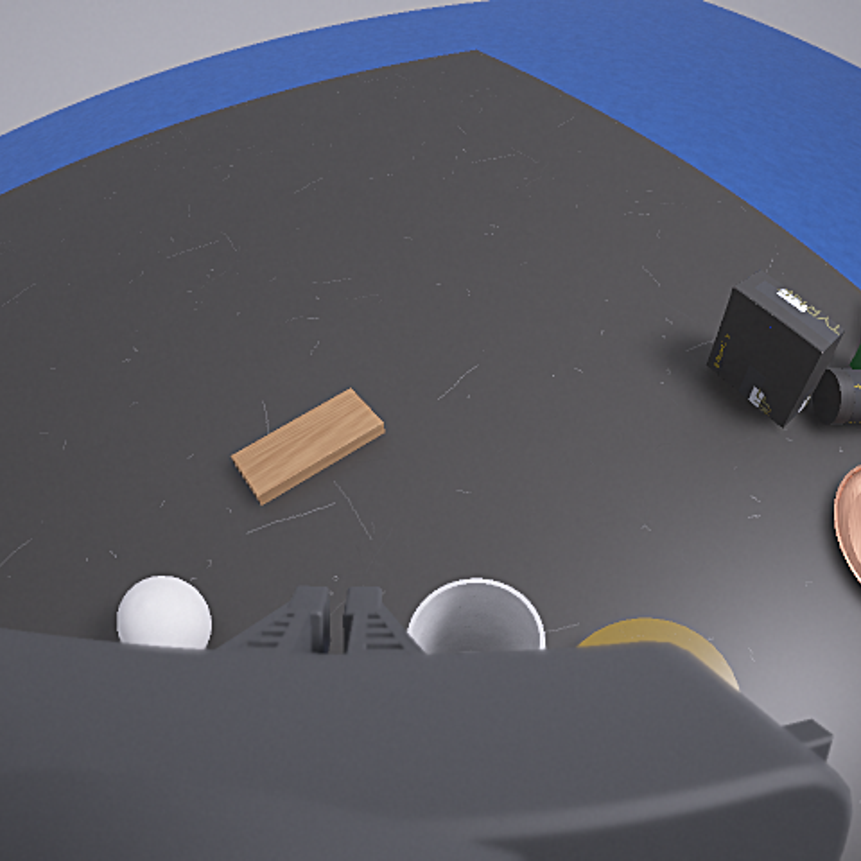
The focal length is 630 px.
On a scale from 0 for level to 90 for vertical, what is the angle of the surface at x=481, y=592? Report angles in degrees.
89 degrees.
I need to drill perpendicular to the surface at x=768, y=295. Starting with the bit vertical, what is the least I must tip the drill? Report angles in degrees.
0 degrees.
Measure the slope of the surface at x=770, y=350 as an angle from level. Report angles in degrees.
90 degrees.
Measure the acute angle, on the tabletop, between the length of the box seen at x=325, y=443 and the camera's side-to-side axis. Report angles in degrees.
37 degrees.
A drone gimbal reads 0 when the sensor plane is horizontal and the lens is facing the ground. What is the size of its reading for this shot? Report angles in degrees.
39 degrees.
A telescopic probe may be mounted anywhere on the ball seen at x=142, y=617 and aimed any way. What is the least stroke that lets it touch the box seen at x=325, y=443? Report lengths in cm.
8.2cm.
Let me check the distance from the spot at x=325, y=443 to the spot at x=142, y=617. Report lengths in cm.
18.2cm.
